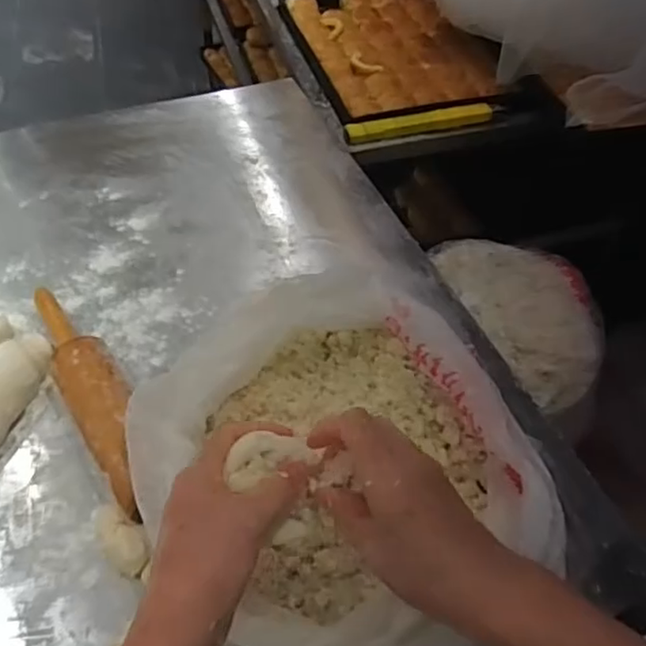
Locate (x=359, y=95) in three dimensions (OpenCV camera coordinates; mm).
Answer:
(58, -354, 932)

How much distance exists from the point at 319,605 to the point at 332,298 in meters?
0.237

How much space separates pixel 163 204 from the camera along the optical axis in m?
0.750

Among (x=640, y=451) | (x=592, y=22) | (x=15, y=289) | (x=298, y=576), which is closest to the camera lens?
(x=298, y=576)

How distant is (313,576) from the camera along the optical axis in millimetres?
467

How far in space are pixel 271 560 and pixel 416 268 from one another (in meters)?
0.345

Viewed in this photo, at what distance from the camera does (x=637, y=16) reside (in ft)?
2.692

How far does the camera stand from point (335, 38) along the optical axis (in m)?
1.030

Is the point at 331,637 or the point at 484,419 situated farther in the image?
the point at 484,419

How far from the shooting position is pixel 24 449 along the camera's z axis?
0.561m

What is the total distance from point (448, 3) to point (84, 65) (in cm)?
170.9

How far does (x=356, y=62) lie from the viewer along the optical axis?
989mm

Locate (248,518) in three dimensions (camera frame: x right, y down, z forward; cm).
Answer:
(-4.2, 11.0, 37.0)

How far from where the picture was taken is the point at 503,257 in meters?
0.917

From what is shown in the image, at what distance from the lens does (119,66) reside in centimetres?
243.8

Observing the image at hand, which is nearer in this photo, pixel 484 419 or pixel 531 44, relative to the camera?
pixel 484 419

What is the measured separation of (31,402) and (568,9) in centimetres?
85.5

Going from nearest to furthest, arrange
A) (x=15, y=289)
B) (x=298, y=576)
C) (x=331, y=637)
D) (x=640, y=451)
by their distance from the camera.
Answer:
(x=331, y=637), (x=298, y=576), (x=15, y=289), (x=640, y=451)

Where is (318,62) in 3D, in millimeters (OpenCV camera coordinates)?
(-7, -429, 987)

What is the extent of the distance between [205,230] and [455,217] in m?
0.664

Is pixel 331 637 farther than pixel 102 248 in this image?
No

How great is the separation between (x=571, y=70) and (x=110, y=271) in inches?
28.32

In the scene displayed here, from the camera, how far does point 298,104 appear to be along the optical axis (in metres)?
0.870
